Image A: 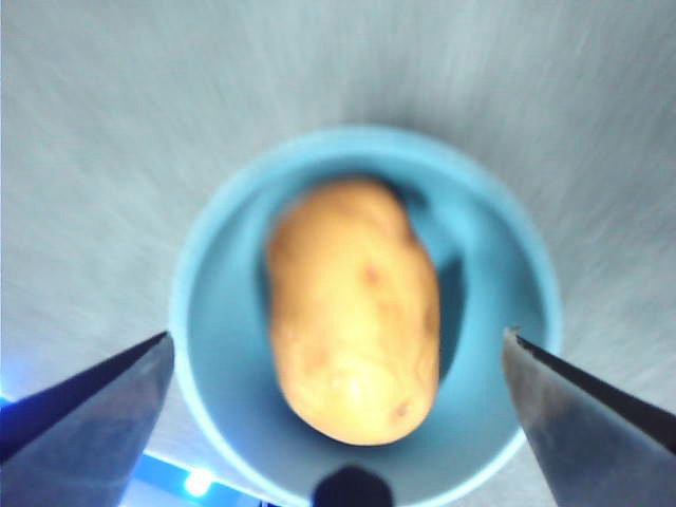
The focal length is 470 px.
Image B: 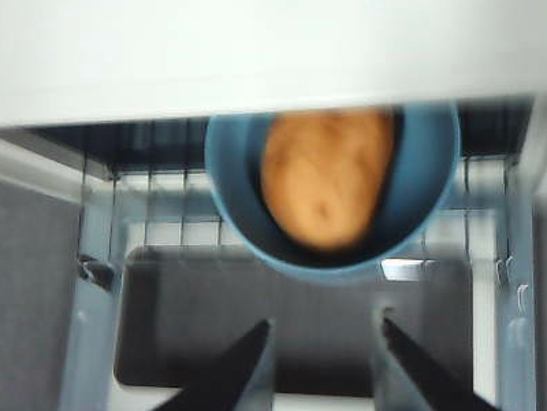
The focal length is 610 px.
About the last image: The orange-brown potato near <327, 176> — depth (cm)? 28.9 cm
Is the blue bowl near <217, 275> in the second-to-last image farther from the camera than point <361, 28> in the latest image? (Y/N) N
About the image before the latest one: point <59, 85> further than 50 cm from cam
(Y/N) N
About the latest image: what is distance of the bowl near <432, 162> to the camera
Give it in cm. 29.4 cm
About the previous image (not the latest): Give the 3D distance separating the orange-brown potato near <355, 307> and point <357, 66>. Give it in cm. 10.9 cm
